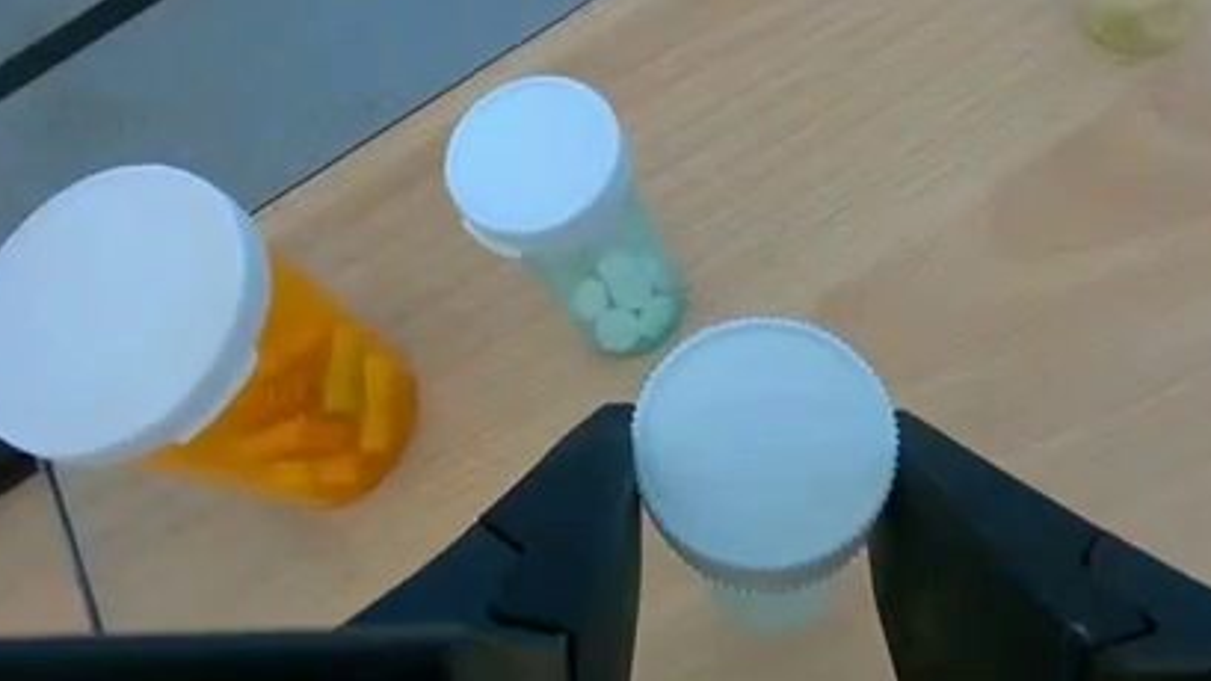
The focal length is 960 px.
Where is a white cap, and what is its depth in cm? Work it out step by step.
Location: (119, 303)
Opposite edges: (80, 460), (153, 167)
Apparent size = √((153 − 80)² + (460 − 167)²) = 302 px
True size ≈ 4.4 cm
Depth = focal length × true size ÷ apparent size = 960 × 4.4 ÷ 302 = 14.0 cm
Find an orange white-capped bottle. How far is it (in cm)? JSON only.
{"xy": [167, 353], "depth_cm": 13.3}
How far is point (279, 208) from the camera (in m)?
0.219
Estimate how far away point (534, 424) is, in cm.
18.9
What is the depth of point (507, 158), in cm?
13.9
